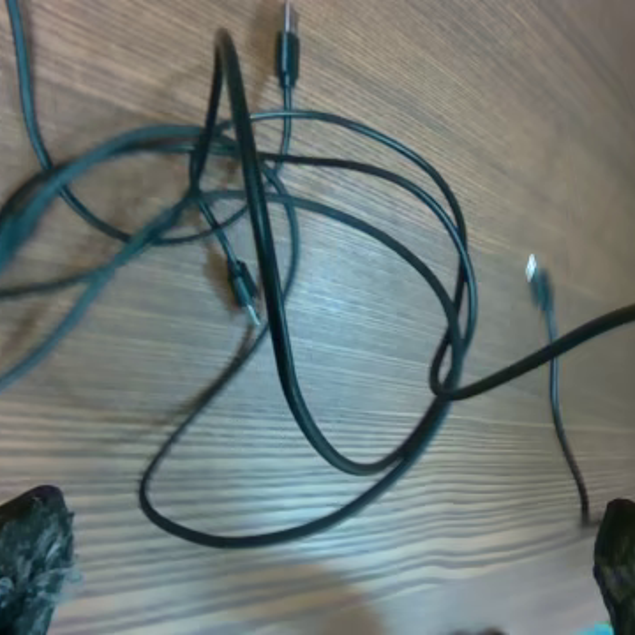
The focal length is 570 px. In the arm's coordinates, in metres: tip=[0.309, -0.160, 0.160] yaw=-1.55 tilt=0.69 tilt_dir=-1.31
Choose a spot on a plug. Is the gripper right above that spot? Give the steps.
Plug: at (240, 279)
Spot straight below the gripper: (63, 297)
Error right in the image ≈ 0.079 m
Error up in the image ≈ -0.004 m
Image right, in the arm's axes = (cos(yaw), sin(yaw)) = (cos(-1.55), sin(-1.55)) = (0.021, -1.000)
Image up, in the arm's axes = (-sin(yaw), cos(yaw)) = (1.000, 0.021)
Move = error right × image right + error up × image up = 0.079 × (0.021, -1.000) + (-0.004) × (1.000, 0.021) = (-0.002, -0.079) m
Goal = tip + move = (0.309, -0.160) + (-0.002, -0.079) = (0.307, -0.239) m
Distance to move = √((-0.002)² + (-0.079)²) = 0.079 m
Lined up (within 0.02 m)? 0.079 ≥ 0.02, so no
